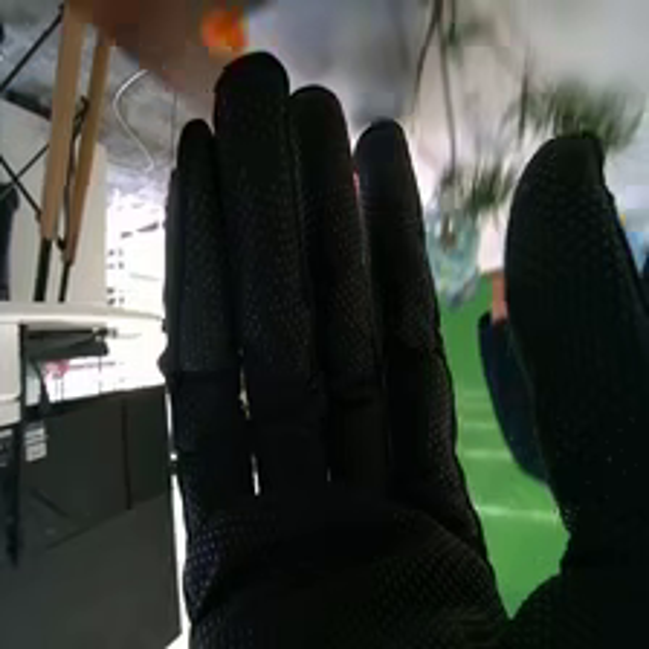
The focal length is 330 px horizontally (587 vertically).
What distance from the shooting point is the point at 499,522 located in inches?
52.32

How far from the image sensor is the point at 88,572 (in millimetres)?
646

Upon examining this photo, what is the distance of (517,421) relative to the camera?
76.7cm

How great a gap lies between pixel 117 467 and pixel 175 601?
0.796 ft

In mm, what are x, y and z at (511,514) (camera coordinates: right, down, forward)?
(745, 438, 1318)

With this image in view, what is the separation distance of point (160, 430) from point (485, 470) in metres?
1.21

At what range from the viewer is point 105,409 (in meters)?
0.68

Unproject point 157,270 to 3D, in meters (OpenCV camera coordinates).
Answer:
(-1.266, -0.216, 2.430)

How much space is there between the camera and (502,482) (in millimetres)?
1325

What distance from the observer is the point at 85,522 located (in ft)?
2.12

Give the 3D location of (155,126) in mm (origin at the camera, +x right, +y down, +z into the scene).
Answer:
(-920, -589, 1733)

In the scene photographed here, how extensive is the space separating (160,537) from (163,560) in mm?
34

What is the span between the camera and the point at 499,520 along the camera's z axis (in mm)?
1329

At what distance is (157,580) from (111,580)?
10.4 centimetres

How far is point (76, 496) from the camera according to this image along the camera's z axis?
63.6cm

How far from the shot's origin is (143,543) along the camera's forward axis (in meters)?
0.73

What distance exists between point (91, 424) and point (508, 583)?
4.803ft
